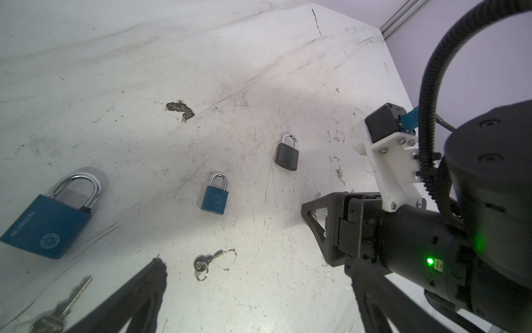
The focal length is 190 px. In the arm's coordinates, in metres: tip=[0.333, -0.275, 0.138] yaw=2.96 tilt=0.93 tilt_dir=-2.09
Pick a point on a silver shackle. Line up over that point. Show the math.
Silver shackle: pixel (61, 184)
Spot straight below the gripper: (212, 260)
Offset right in the image ≈ -0.133 m
Offset up in the image ≈ 0.058 m
Image right, in the arm's axes = (cos(yaw), sin(yaw)) = (cos(2.96), sin(2.96)) = (-0.984, 0.181)
Image up, in the arm's axes = (-sin(yaw), cos(yaw)) = (-0.181, -0.984)
Move = offset right × image right + offset up × image up = -0.133 × (-0.984, 0.181) + 0.058 × (-0.181, -0.984) = (0.120, -0.081) m
Target = tip + move = (0.333, -0.275) + (0.120, -0.081) = (0.453, -0.356) m
Length of the move = √(0.120² + (-0.081)²) = 0.145 m
Lined up before the move (within 0.02 m)? 0.145 ≥ 0.02, so no
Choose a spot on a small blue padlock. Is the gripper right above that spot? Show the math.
Small blue padlock: pixel (215, 199)
Spot straight below the gripper: (212, 260)
Offset right in the image ≈ -0.004 m
Offset up in the image ≈ 0.057 m
Image right, in the arm's axes = (cos(yaw), sin(yaw)) = (cos(2.96), sin(2.96)) = (-0.984, 0.181)
Image up, in the arm's axes = (-sin(yaw), cos(yaw)) = (-0.181, -0.984)
Move = offset right × image right + offset up × image up = -0.004 × (-0.984, 0.181) + 0.057 × (-0.181, -0.984) = (-0.006, -0.057) m
Target = tip + move = (0.333, -0.275) + (-0.006, -0.057) = (0.327, -0.332) m
Length of the move = √((-0.006)² + (-0.057)²) = 0.057 m
Lined up (within 0.02 m)? 0.057 ≥ 0.02, so no
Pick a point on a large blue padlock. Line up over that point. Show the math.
Large blue padlock: pixel (50, 223)
Spot straight below the gripper: (212, 260)
Offset right in the image ≈ -0.128 m
Offset up in the image ≈ 0.027 m
Image right, in the arm's axes = (cos(yaw), sin(yaw)) = (cos(2.96), sin(2.96)) = (-0.984, 0.181)
Image up, in the arm's axes = (-sin(yaw), cos(yaw)) = (-0.181, -0.984)
Move = offset right × image right + offset up × image up = -0.128 × (-0.984, 0.181) + 0.027 × (-0.181, -0.984) = (0.121, -0.050) m
Target = tip + move = (0.333, -0.275) + (0.121, -0.050) = (0.454, -0.325) m
Length of the move = √(0.121² + (-0.050)²) = 0.131 m
Lined up before the move (within 0.02 m)? 0.131 ≥ 0.02, so no
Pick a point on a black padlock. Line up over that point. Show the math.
Black padlock: pixel (287, 156)
Spot straight below the gripper: (212, 260)
Offset right in the image ≈ 0.089 m
Offset up in the image ≈ 0.120 m
Image right, in the arm's axes = (cos(yaw), sin(yaw)) = (cos(2.96), sin(2.96)) = (-0.984, 0.181)
Image up, in the arm's axes = (-sin(yaw), cos(yaw)) = (-0.181, -0.984)
Move = offset right × image right + offset up × image up = 0.089 × (-0.984, 0.181) + 0.120 × (-0.181, -0.984) = (-0.109, -0.102) m
Target = tip + move = (0.333, -0.275) + (-0.109, -0.102) = (0.224, -0.377) m
Length of the move = √((-0.109)² + (-0.102)²) = 0.149 m
Lined up before the move (within 0.02 m)? 0.149 ≥ 0.02, so no
